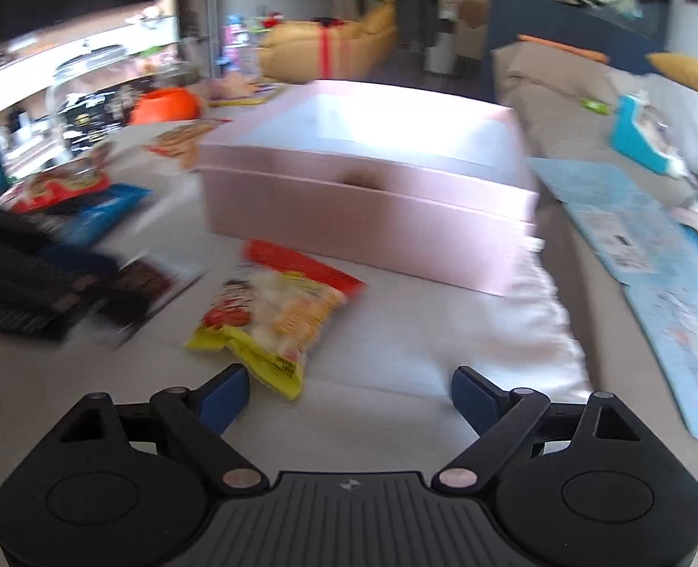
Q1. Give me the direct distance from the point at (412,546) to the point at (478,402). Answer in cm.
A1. About 7.3cm.

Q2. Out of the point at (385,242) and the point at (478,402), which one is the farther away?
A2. The point at (385,242).

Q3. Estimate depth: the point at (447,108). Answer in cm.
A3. About 31.5cm.

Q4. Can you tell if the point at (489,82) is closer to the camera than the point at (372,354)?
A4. No.

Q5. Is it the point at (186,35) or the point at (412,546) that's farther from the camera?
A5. The point at (186,35).

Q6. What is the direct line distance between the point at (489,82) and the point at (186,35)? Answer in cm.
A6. About 211.5cm.

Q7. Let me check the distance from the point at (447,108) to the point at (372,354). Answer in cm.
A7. About 26.2cm.

